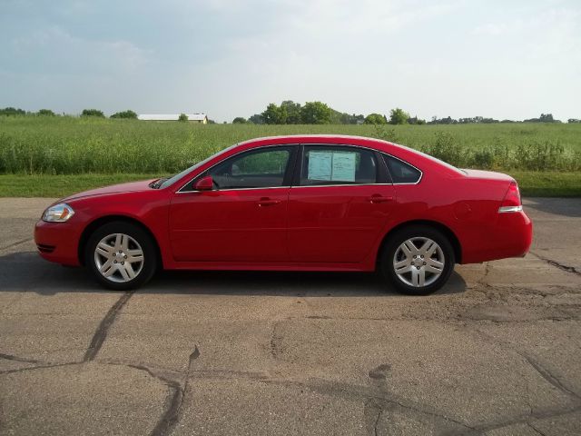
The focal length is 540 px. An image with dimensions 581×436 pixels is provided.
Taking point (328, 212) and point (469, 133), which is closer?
point (328, 212)

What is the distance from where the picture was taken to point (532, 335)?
419cm

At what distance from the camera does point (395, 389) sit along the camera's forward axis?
3.33m

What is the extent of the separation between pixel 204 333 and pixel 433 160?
9.19ft

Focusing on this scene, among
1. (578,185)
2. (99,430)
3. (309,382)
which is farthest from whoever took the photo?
(578,185)

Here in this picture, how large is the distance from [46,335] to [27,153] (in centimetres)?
1300

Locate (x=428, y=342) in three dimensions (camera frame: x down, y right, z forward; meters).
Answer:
(0.94, 1.04, 4.06)

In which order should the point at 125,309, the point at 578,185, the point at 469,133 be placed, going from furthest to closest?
the point at 469,133 → the point at 578,185 → the point at 125,309

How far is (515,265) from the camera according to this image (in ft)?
20.6

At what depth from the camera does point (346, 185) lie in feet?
17.0

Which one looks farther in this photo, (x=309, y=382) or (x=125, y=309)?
(x=125, y=309)

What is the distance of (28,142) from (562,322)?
15.8 m

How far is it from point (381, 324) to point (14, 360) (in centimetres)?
275

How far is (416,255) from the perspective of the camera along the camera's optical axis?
203 inches

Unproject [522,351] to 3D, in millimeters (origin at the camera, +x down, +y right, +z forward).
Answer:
(964, 1670, 3885)

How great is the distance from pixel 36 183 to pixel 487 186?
11.6 m

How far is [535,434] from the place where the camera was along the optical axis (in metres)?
2.84

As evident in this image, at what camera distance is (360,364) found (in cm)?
367

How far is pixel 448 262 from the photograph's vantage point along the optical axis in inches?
203

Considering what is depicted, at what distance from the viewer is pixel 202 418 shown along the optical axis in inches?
118

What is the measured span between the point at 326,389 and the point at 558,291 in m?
3.13

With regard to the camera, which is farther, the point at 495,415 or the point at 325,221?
the point at 325,221

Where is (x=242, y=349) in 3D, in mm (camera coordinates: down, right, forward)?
(955, -347, 3928)
